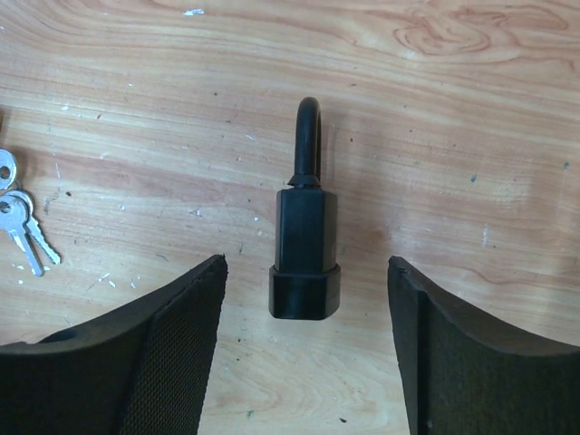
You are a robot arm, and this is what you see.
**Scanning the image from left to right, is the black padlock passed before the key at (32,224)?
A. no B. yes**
A. no

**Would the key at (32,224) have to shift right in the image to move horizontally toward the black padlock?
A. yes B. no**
A. yes

